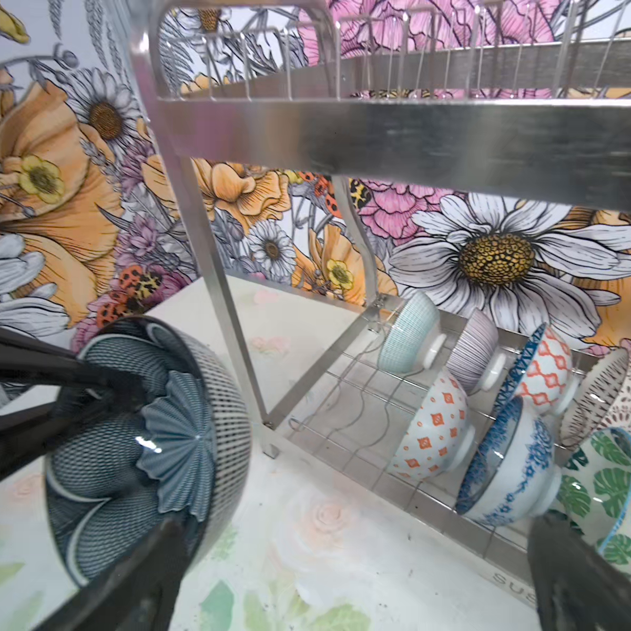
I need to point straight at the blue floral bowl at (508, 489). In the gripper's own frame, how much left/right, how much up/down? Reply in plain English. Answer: It's 12.2 cm right and 13.8 cm down.
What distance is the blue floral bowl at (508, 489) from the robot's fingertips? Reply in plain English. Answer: Looks like 22.7 cm.
